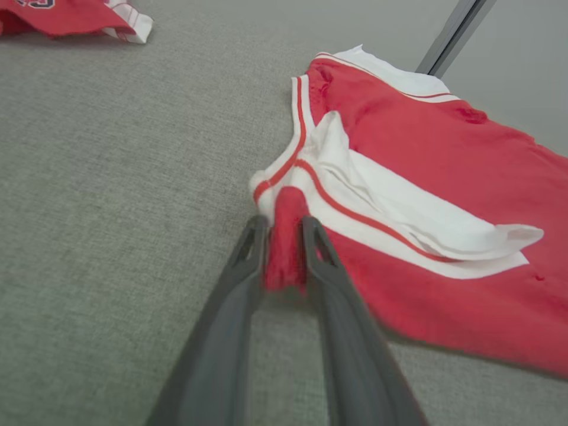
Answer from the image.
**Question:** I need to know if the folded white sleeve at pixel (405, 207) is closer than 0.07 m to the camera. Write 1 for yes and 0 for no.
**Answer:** 0

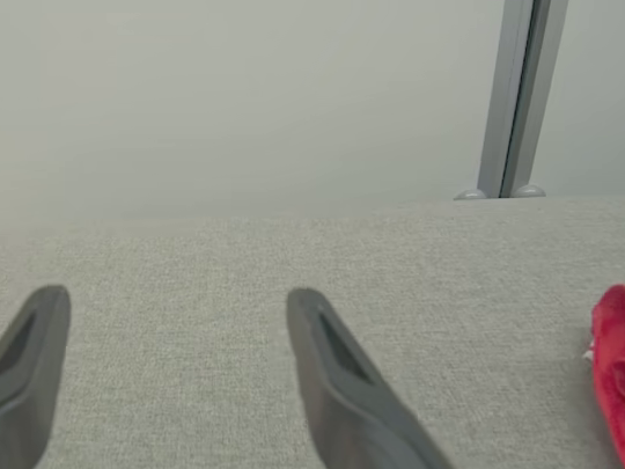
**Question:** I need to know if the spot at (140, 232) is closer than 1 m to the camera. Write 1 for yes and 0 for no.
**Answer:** 1

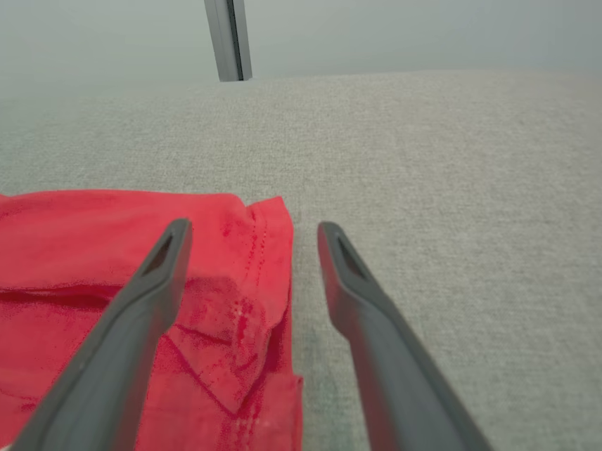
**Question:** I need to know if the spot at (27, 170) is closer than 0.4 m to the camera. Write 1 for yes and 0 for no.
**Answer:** 1

